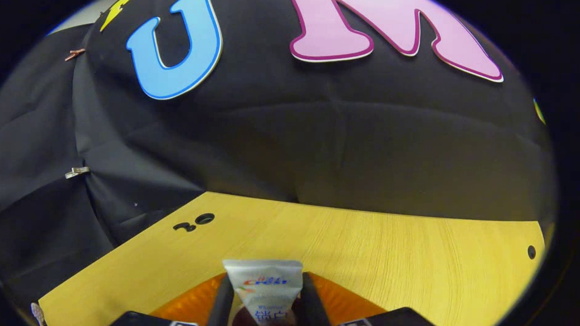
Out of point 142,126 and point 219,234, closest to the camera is point 219,234.
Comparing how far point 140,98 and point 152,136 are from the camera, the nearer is point 140,98.
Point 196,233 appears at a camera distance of 367 millimetres.
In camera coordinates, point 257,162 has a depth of 421 millimetres.
